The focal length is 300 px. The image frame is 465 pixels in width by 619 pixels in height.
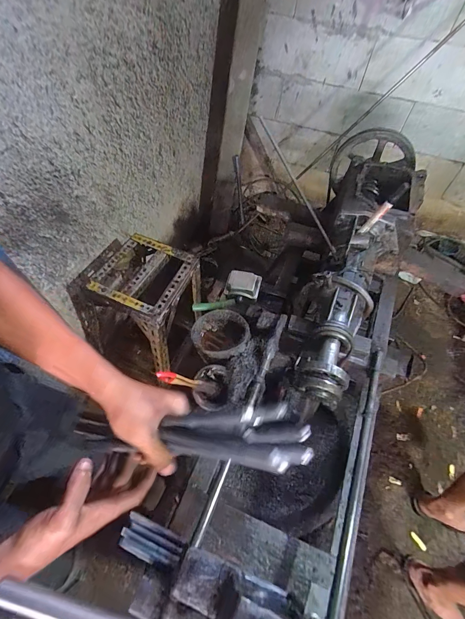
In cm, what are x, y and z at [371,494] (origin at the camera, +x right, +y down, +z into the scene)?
(50.8, 67.8, 109.7)

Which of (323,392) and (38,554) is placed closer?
(38,554)

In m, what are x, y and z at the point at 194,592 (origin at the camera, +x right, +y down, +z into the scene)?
(-0.050, 0.371, 0.394)

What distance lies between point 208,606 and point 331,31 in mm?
1735

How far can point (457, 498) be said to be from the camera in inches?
37.22

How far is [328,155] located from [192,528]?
1549mm

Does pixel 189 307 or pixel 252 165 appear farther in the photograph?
pixel 252 165

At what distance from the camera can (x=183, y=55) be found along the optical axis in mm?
1168

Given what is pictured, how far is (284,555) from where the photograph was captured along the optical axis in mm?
489

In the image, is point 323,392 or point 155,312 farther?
point 155,312

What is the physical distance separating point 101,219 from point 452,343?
1598 millimetres

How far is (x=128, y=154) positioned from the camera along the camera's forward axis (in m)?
1.04

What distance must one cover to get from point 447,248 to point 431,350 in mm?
642

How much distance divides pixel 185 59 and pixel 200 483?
145.6 centimetres

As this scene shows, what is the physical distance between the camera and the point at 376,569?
996 mm

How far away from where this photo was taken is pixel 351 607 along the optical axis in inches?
37.81

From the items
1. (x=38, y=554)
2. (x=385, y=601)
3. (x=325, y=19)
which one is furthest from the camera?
(x=325, y=19)

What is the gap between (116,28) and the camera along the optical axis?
0.81 metres

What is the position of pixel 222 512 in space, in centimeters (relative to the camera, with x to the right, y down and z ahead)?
(-1.7, 34.8, 51.5)

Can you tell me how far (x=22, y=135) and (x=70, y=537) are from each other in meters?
0.79

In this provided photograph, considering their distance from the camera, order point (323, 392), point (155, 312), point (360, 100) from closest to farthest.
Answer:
point (323, 392) < point (155, 312) < point (360, 100)

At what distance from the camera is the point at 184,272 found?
918 millimetres

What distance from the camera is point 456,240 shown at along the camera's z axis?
1.67m
